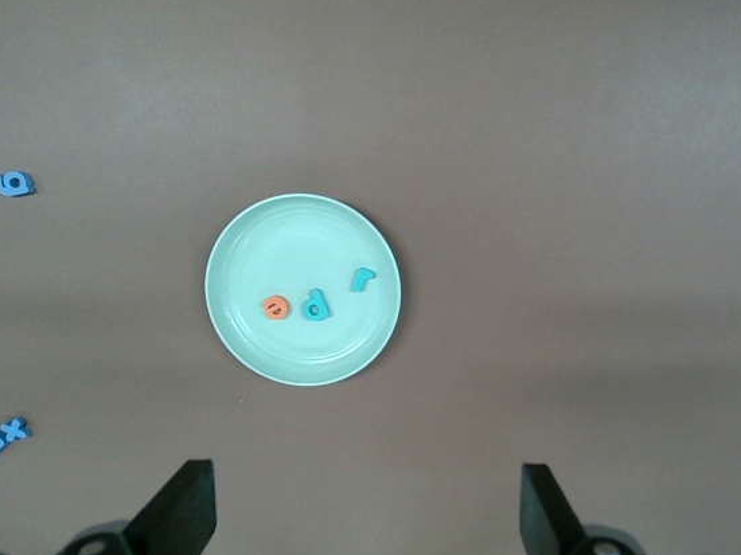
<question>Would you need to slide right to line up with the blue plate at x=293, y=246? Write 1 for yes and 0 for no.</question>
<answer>0</answer>
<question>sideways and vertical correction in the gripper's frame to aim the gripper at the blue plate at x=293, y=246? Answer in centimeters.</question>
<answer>10.2 centimeters to the left, 5.6 centimeters up</answer>
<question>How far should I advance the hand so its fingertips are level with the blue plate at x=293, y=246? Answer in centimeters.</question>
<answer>38.3 centimeters</answer>
